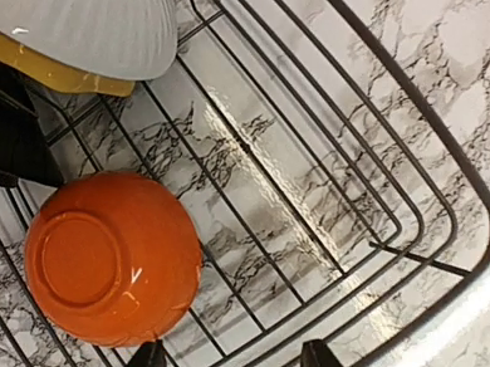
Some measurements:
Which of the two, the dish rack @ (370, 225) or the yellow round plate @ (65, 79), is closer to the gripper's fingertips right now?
the yellow round plate
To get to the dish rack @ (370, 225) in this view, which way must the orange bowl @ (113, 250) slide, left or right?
right
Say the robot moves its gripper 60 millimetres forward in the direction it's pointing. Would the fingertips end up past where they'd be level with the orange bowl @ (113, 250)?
no
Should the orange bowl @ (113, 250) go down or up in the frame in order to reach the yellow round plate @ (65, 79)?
up
